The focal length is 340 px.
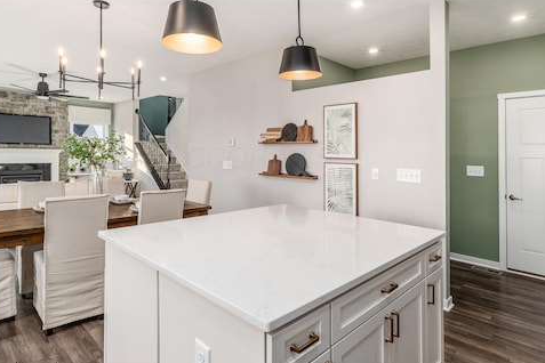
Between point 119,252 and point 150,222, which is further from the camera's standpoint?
point 150,222

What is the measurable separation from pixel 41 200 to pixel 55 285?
139 cm

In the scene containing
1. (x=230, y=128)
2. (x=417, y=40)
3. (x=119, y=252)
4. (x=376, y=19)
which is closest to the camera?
(x=119, y=252)

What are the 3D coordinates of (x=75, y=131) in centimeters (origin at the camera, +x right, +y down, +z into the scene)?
(-605, -154, 1015)

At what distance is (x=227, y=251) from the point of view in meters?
1.55

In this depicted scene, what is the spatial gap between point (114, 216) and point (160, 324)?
1926 millimetres

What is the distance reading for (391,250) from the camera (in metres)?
1.62

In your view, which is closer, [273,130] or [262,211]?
[262,211]

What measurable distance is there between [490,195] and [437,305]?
2.92 m

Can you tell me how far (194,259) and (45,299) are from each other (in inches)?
73.6

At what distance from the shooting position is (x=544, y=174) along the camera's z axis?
3.89 m

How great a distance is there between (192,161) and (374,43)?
346 cm

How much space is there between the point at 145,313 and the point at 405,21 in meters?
3.58

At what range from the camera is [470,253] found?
4486 mm

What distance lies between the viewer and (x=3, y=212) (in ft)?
10.1

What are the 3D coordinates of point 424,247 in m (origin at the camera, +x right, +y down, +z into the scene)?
(0.76, 0.33, 1.78)

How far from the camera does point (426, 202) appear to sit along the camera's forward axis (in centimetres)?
328

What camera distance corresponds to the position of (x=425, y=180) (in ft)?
10.8

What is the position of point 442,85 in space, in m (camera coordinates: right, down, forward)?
(1.52, -0.87, 3.07)

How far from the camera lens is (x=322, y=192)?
13.6ft

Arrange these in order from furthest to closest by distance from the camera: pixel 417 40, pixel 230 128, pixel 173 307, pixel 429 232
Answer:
pixel 230 128 → pixel 417 40 → pixel 429 232 → pixel 173 307

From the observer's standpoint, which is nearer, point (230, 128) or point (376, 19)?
point (376, 19)

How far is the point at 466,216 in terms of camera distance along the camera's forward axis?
175 inches
